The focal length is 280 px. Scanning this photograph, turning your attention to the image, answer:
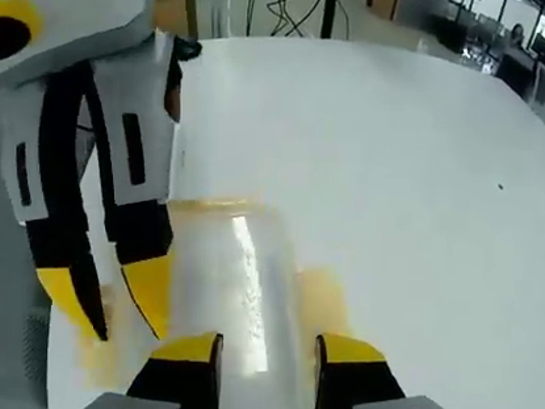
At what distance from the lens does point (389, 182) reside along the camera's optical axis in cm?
30.7

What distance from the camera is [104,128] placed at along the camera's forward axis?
8.9cm

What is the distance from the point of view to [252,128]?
34.7 centimetres

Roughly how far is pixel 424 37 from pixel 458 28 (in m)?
0.76

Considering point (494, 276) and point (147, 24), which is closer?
point (147, 24)

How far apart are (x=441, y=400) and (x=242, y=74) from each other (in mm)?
524

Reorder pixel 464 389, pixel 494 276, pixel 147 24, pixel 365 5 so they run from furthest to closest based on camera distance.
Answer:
pixel 365 5, pixel 494 276, pixel 464 389, pixel 147 24

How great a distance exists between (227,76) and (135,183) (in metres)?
0.40

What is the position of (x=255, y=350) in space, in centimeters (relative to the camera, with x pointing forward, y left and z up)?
(19.2, 1.2, -11.2)

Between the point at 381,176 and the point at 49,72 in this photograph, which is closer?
the point at 49,72

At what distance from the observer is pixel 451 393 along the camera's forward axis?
0.540ft

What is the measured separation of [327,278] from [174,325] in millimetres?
135

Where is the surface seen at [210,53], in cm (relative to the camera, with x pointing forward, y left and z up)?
(49.8, 12.5, 31.0)

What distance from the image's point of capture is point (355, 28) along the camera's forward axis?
2.98 metres

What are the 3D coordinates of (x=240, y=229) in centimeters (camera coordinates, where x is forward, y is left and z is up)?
(25.7, 2.9, -2.3)

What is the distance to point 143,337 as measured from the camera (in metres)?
0.19

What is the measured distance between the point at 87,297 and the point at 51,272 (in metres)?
0.02

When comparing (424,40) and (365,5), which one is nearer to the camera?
(424,40)

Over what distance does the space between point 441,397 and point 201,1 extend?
2349mm

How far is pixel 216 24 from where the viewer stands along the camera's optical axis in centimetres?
178.8

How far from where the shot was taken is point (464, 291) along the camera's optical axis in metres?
0.23

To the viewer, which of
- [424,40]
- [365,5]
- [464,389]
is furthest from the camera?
[365,5]

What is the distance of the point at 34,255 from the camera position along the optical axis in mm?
91
